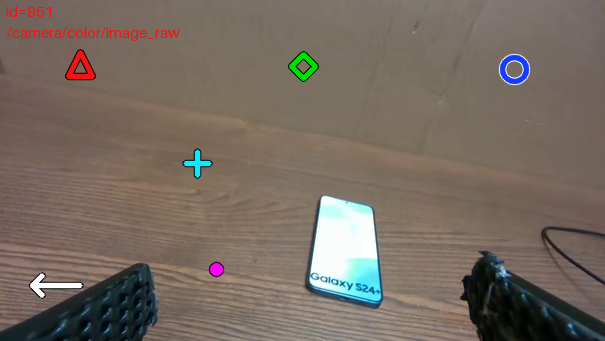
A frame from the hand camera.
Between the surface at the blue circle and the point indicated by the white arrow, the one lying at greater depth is the surface at the blue circle.
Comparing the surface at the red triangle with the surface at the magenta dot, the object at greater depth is the surface at the red triangle.
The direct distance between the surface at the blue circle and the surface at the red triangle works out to 0.78 metres.
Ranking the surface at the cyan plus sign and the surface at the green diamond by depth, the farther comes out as the surface at the green diamond.
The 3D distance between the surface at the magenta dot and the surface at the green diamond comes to 0.38 metres.
